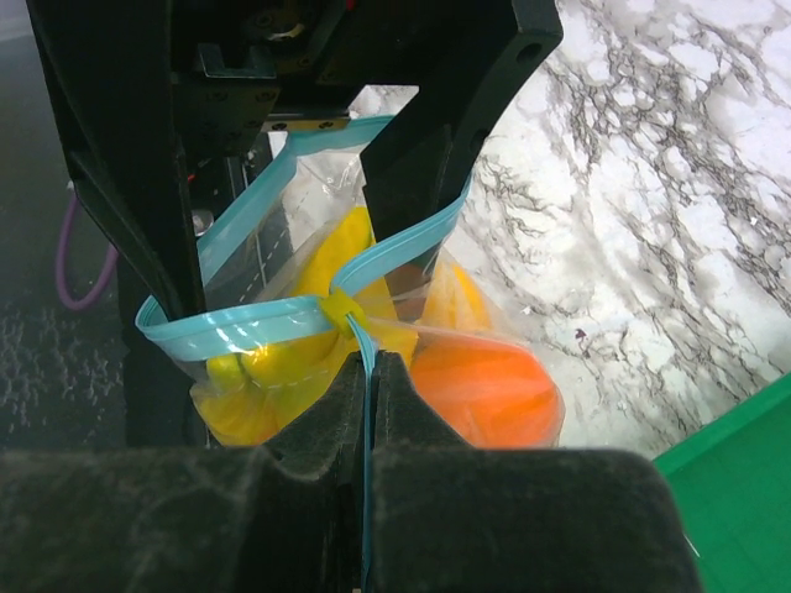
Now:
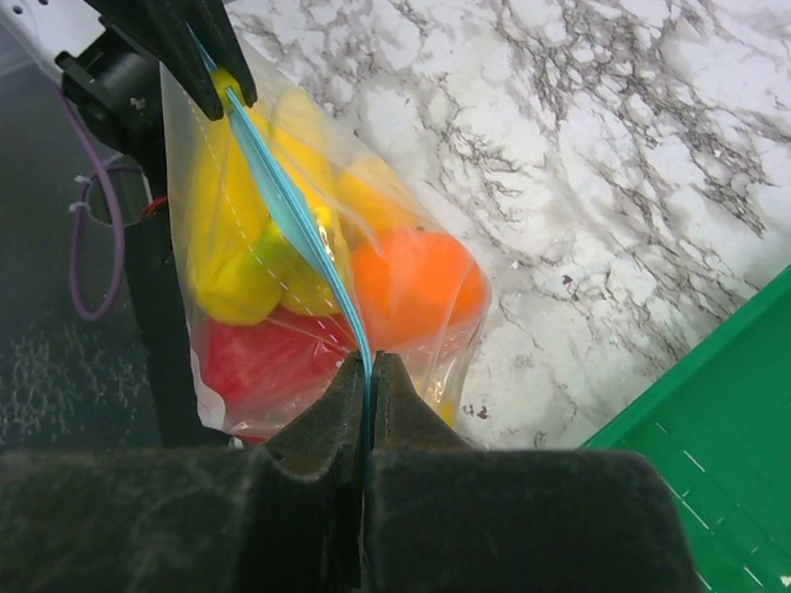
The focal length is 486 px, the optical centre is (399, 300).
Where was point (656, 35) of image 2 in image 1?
[703, 88]
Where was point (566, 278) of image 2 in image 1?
[579, 332]
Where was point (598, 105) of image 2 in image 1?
[634, 153]
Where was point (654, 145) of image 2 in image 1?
[688, 203]
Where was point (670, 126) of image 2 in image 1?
[707, 185]
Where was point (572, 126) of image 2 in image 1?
[605, 171]
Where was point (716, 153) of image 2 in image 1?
[752, 221]
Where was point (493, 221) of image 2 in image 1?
[510, 261]
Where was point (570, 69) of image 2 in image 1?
[609, 112]
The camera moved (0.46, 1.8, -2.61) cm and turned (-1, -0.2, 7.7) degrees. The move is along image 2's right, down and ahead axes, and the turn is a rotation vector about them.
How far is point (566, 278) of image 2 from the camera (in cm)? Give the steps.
In image 1: (579, 332)
Lens distortion: small
Corrected for the turn = (579, 332) rotated by (1, 0.2, -7.7) degrees = (583, 299)
Disparity in y = 299 − 278 = 21 px
Pixels from centre = 299 − 300 = -1 px
Depth = (focal length × move down − pixels from centre × move ahead) ÷ disparity = (486 × 1.8 − (-1) × (-2.61)) ÷ 21 = (874.8 − 2.61) ÷ 21 = 872.19 ÷ 21 = 41.5 cm
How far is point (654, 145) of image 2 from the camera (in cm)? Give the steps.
In image 1: (688, 203)
Lens distortion: small
Corrected for the turn = (688, 203) rotated by (1, 0.2, -7.7) degrees = (675, 156)
Disparity in x = 675 − 654 = 21 px
Pixels from centre = 675 − 399 = 276 px
Depth = (focal length × move right − pixels from centre × move ahead) ÷ disparity = (486 × 0.46 − 276 × (-2.61)) ÷ 21 = (223.56 − (-720.36)) ÷ 21 = 943.92 ÷ 21 = 44.9 cm
